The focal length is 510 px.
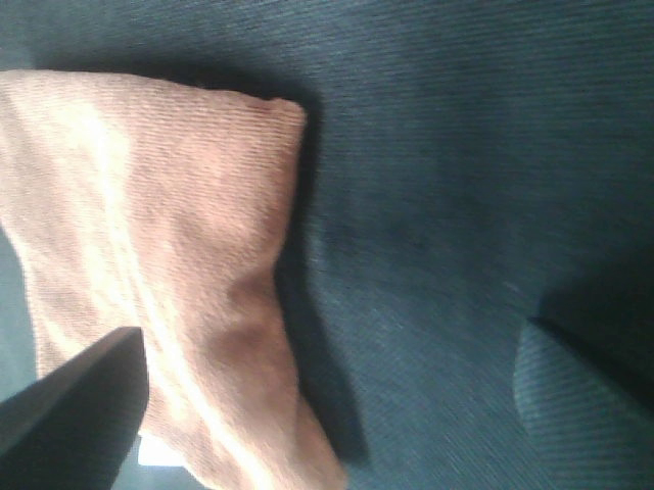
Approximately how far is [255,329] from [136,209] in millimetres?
54

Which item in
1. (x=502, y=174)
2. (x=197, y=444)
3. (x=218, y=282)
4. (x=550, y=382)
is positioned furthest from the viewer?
(x=197, y=444)

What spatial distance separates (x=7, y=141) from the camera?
221 mm

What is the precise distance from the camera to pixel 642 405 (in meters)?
0.077

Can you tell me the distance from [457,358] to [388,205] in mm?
46

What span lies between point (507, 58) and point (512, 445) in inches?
3.93

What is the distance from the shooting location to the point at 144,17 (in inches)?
6.75

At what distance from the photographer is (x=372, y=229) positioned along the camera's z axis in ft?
0.474

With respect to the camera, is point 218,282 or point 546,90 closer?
point 546,90

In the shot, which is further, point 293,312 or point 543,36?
point 293,312

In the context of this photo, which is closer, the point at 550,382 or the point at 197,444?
the point at 550,382

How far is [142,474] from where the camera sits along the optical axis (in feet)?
0.872

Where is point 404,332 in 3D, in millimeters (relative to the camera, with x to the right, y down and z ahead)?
(22, 31, 149)

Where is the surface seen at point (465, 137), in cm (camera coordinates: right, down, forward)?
(3.3, -2.1, 12.2)

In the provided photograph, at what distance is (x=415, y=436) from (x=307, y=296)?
0.054 m

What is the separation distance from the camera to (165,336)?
6.74 inches

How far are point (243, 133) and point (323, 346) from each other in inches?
2.95

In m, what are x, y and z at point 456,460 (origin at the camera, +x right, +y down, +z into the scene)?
(0.038, 0.069, 0.152)

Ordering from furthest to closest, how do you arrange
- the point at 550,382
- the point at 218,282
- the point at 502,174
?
the point at 218,282 > the point at 502,174 > the point at 550,382

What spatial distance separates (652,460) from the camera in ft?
0.238

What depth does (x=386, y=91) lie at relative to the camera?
0.425ft

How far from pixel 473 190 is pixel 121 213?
0.112 metres

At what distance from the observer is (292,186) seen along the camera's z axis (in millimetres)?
151
